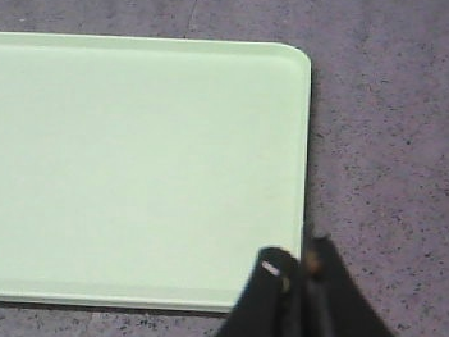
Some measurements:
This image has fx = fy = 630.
whats the distance gripper tips -> the tray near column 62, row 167
[centimeters]
34.7 centimeters
